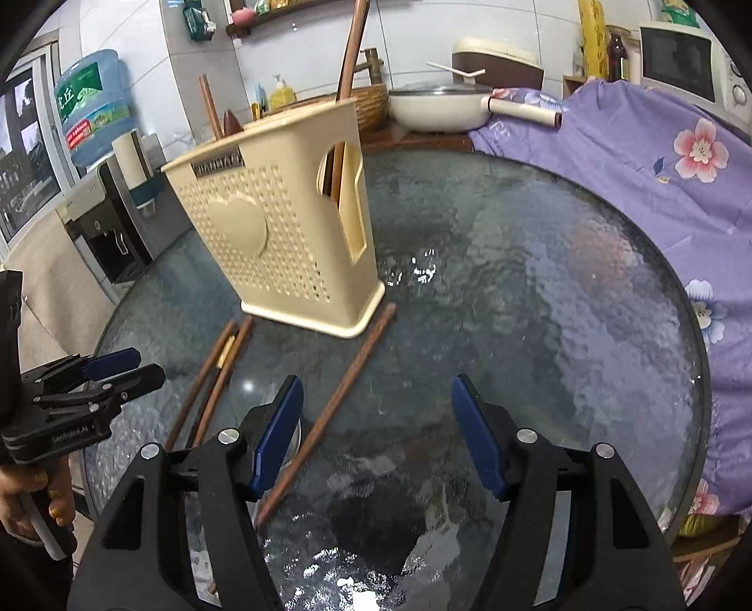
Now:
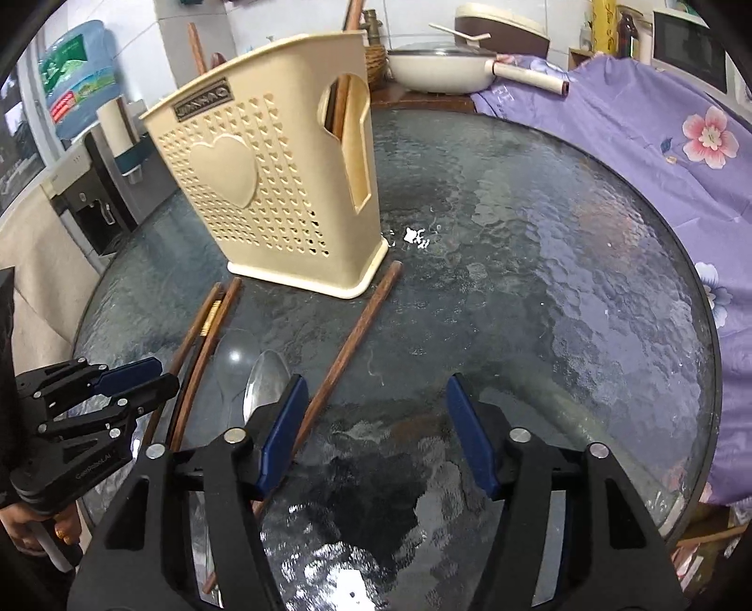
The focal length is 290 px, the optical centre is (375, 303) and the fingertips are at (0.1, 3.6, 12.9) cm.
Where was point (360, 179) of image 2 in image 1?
[356, 232]
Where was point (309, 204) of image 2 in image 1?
[311, 257]
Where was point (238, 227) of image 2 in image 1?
[251, 273]
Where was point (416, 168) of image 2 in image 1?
[415, 210]
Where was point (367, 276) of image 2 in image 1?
[365, 317]
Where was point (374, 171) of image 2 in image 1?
[369, 223]
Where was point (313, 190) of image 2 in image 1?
[315, 245]
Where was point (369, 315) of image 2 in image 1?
[366, 351]
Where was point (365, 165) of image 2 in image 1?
[361, 219]
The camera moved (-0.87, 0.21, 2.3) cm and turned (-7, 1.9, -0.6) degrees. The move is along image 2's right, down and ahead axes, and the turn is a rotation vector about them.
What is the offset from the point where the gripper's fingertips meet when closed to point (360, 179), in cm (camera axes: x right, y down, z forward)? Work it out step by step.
In image 1: (356, 232)
Lens distortion: too large to triangulate
Depth by eye ≈ 15.6 cm
Right of the camera ≈ -0.9 cm
Down from the camera ≈ -7.1 cm
From the fingertips = (right, down, depth) − fingertips = (-0.9, -7.1, 15.6) − (0.1, 3.6, 12.9) = (-1.0, -10.7, 2.7) cm
Between the fingers? no
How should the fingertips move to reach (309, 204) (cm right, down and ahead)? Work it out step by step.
In image 1: (311, 257)
Lens distortion: too large to triangulate
Depth by eye ≈ 13.9 cm
Right of the camera ≈ -3.4 cm
Down from the camera ≈ -5.0 cm
From the fingertips = (right, down, depth) − fingertips = (-3.4, -5.0, 13.9) − (0.1, 3.6, 12.9) = (-3.5, -8.6, 1.0) cm
Between the fingers? no
